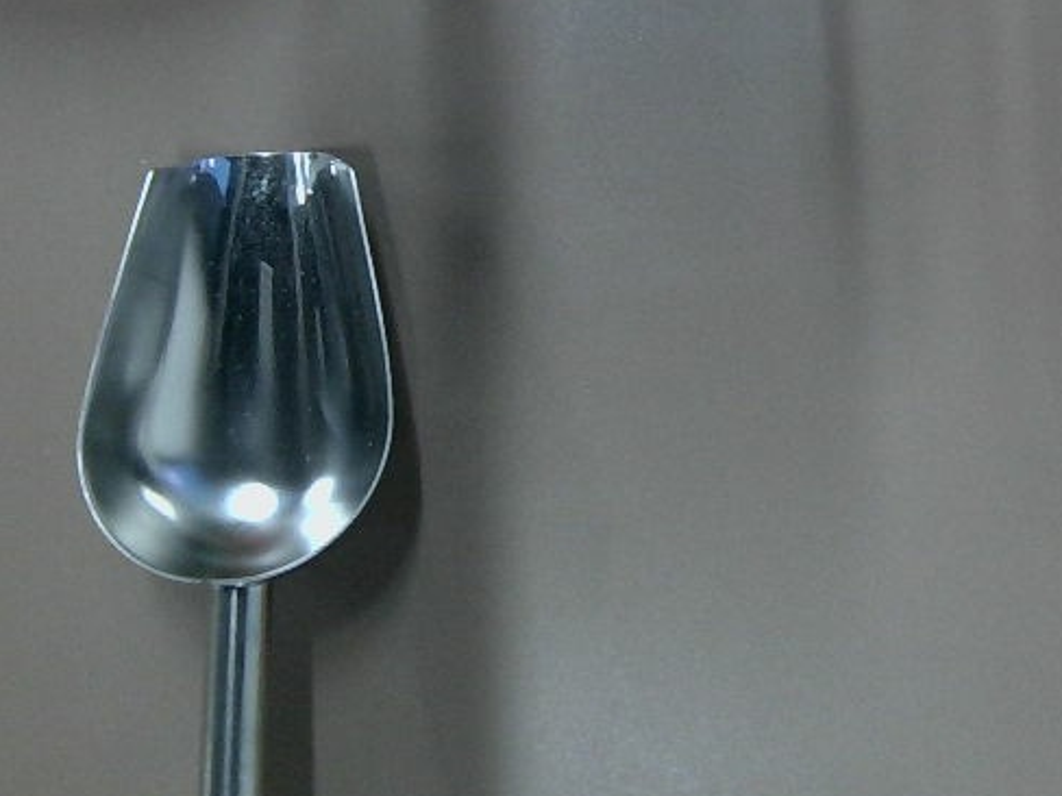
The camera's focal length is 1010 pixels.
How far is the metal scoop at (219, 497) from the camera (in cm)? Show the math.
True span ≈ 8.1 cm
Endpoints: (79, 462), (343, 528)
Span in the image = sqrt((343 - 79)^2 + (528 - 462)^2) = 272 px
Depth = focal length * true span / span in the image = 1010 * 8.1 / 272 = 30.1 cm
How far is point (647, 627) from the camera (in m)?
0.344
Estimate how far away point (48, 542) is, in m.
0.346
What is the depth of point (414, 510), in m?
0.346
